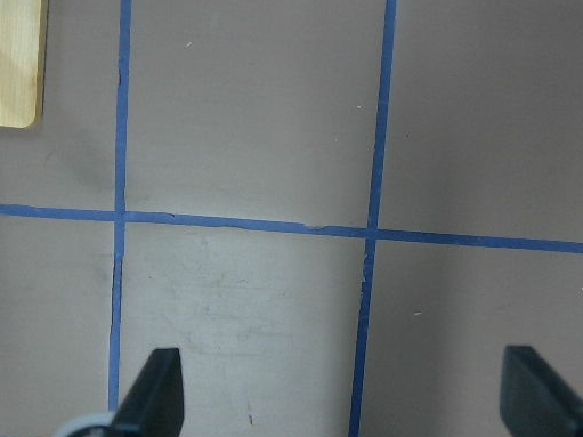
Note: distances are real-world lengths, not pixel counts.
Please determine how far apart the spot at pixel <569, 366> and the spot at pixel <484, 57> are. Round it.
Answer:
30 cm.
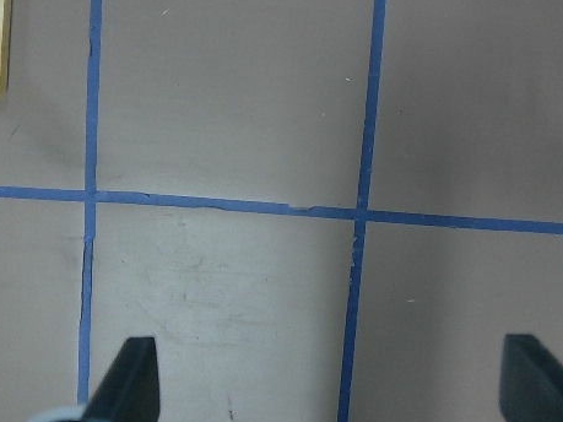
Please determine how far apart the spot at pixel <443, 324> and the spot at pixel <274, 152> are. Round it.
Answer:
21 cm.
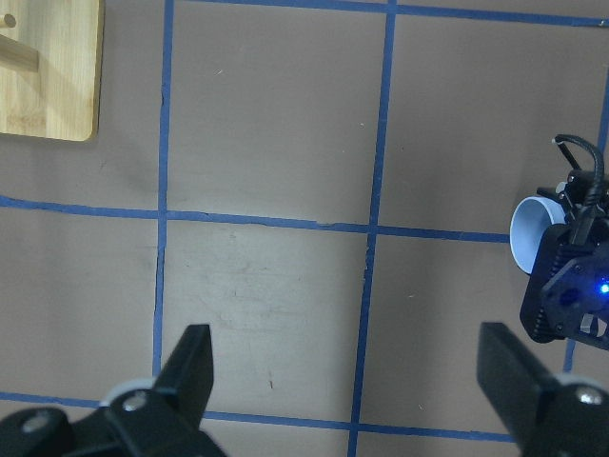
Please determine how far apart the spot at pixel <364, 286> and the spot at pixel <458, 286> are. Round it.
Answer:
10 cm.
